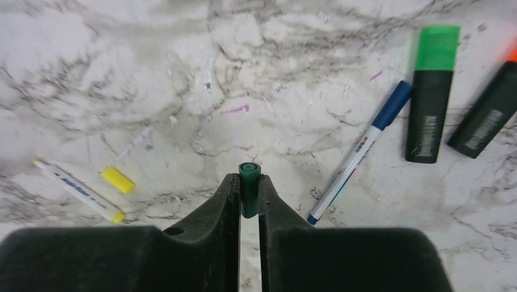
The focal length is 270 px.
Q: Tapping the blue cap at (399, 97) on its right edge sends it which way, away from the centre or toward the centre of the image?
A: Toward the centre
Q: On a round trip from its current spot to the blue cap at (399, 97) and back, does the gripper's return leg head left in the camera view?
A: Yes
